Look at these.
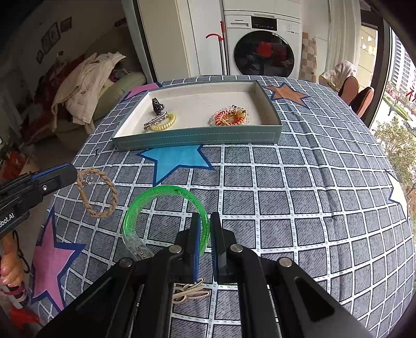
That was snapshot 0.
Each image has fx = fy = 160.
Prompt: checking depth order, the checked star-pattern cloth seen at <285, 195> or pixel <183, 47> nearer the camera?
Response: checked star-pattern cloth seen at <285, 195>

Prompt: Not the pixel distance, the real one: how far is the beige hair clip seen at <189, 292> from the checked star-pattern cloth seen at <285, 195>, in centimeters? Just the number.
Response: 15.8

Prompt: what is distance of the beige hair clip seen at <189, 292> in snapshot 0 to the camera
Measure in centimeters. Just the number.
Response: 13.0

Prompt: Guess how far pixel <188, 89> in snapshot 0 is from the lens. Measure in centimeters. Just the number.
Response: 36.6

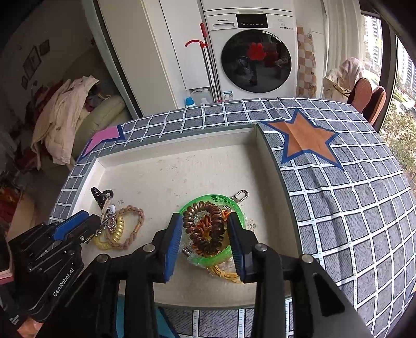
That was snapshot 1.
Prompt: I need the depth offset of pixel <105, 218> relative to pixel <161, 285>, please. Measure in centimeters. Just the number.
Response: 4.3

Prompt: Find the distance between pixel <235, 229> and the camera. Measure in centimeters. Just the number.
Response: 9.6

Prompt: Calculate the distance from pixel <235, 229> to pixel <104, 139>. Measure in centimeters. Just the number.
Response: 41.4

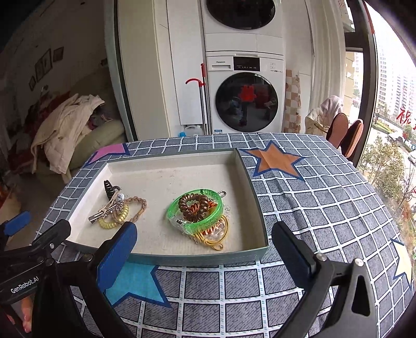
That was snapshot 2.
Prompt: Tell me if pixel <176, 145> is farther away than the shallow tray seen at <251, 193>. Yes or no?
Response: Yes

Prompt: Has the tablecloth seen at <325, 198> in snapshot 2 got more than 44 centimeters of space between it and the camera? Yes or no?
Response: No

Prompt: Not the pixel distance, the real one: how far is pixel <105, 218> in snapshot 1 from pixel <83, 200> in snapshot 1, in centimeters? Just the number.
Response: 8.1

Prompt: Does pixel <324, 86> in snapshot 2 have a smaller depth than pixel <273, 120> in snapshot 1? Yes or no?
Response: No

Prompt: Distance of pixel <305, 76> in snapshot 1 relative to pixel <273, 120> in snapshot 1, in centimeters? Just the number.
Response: 110.1

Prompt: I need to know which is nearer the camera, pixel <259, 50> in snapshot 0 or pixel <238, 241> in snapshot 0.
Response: pixel <238, 241> in snapshot 0

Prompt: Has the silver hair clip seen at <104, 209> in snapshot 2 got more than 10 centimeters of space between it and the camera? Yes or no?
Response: Yes

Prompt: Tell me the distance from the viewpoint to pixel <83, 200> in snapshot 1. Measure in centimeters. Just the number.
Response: 21.0

